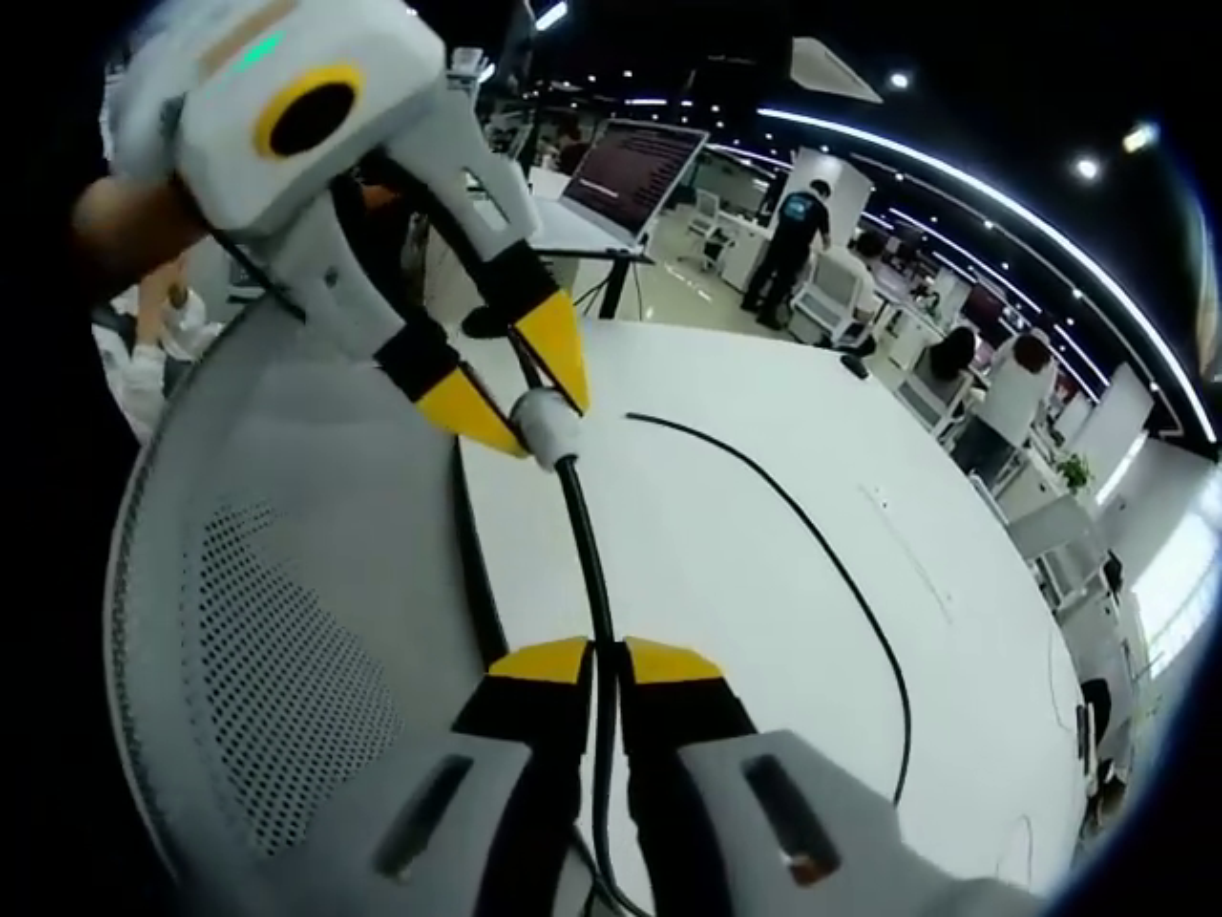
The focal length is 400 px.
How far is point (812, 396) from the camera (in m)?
0.751
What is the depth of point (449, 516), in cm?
34.4
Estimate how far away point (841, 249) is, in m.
2.358
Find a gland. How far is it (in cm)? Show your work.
Position in the image: (543, 426)
Edge pixels: (526, 440), (572, 411)
Apparent span = sqrt((572 - 526)**2 + (440 - 411)**2) = 54 px
True span ~ 1.9 cm
Depth = focal length * true span / apparent span = 400 * 1.9 / 54 = 14.1 cm
